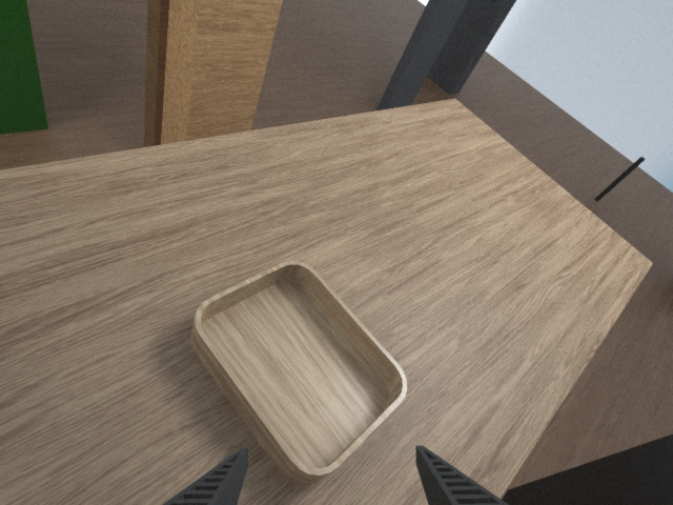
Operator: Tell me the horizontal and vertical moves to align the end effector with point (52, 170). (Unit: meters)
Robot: left by 0.296 m, up by 0.157 m
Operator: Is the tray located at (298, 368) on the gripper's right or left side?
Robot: left
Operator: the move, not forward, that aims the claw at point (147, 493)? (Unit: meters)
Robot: left by 0.130 m, down by 0.098 m
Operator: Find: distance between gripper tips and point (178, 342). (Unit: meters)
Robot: roughly 0.259 m
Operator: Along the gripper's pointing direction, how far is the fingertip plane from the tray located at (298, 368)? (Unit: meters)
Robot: roughly 0.239 m
